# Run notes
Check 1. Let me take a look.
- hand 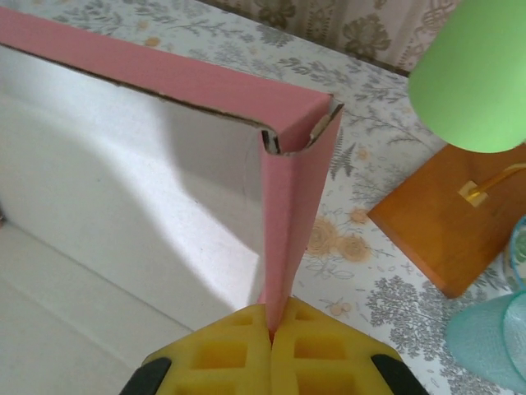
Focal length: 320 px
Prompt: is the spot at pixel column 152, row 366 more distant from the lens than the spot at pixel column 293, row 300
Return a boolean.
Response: False

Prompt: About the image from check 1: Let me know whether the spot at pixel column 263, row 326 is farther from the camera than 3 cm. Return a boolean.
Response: True

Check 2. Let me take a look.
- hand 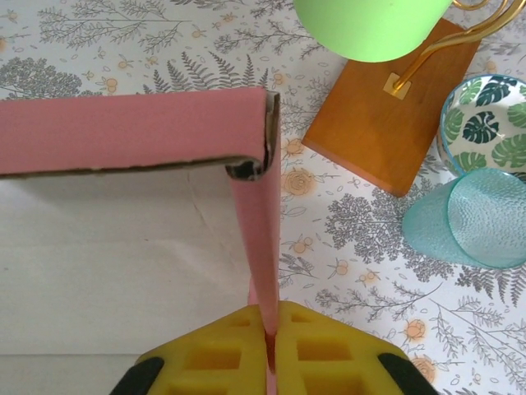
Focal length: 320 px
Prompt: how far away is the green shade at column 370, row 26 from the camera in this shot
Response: Around 15.4 cm

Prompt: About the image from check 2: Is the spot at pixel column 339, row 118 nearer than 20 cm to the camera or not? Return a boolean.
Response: False

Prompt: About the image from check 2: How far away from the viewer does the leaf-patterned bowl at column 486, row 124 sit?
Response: Around 34.7 cm

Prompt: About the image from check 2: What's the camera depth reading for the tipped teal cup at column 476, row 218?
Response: Around 30.1 cm

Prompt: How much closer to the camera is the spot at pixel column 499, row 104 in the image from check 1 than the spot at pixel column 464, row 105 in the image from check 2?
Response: 17.0 cm

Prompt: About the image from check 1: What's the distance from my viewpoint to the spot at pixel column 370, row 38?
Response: Around 44.1 cm

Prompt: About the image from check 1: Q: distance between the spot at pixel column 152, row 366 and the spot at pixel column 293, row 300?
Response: Around 4.0 cm

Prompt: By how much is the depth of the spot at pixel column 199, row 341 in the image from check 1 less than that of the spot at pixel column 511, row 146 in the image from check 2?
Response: 27.0 cm

